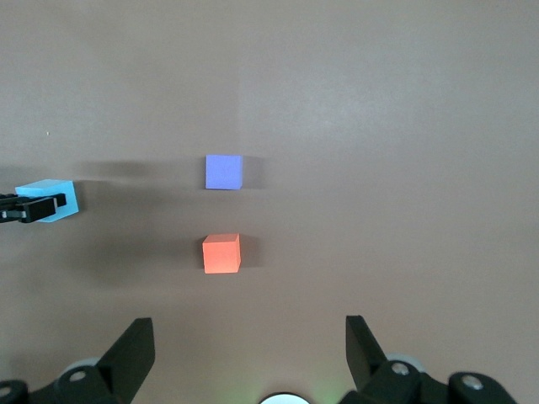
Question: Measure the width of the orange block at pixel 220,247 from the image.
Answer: roughly 68 mm

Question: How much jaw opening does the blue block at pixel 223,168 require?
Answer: roughly 63 mm

